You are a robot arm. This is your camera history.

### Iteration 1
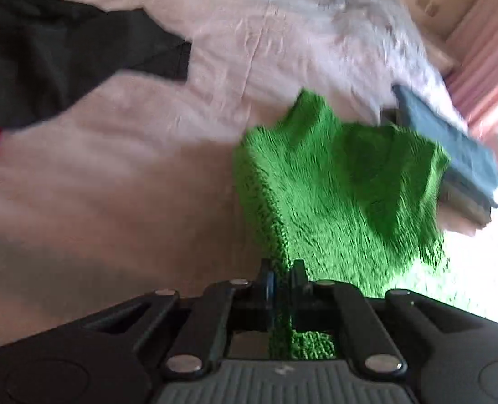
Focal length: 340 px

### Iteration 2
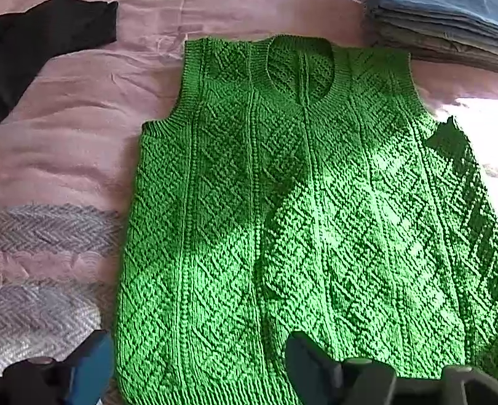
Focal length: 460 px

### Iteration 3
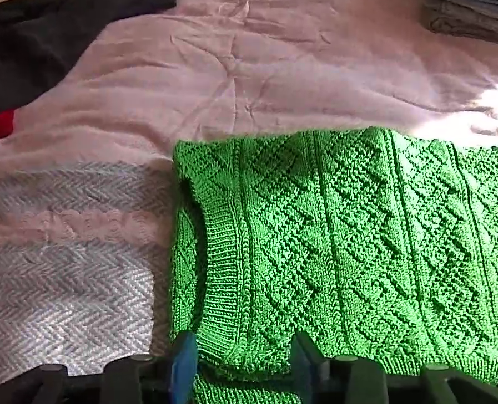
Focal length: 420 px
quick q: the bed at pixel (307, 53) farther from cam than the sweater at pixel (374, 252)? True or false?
True.

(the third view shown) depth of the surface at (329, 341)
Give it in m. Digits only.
0.269

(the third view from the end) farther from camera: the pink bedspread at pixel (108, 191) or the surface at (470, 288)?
surface at (470, 288)

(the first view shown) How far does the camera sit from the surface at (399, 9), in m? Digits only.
1.179

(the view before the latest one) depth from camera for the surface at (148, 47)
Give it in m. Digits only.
0.662

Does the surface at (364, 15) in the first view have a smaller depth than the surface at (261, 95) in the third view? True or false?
False.

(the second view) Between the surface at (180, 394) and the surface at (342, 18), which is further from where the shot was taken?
surface at (342, 18)

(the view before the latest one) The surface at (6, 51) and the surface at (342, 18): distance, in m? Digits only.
0.562

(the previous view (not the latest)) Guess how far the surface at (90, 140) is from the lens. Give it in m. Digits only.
0.543

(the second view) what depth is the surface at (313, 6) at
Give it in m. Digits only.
0.736

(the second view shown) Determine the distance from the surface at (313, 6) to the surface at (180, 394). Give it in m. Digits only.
0.653

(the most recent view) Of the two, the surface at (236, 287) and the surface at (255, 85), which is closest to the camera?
surface at (236, 287)

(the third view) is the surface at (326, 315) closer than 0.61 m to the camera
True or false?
True.

